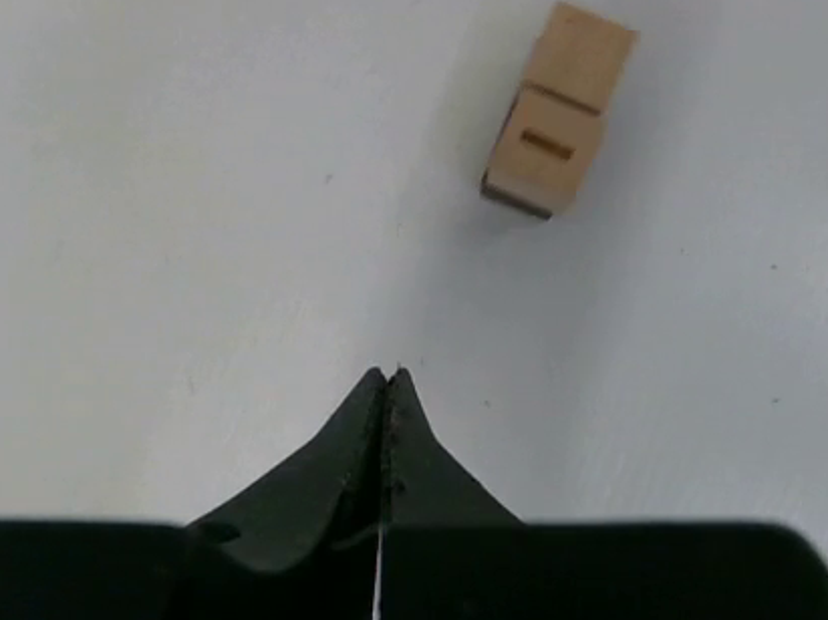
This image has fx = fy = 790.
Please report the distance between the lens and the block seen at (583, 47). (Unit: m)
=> approximately 0.263 metres
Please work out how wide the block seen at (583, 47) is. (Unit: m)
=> approximately 0.029 metres
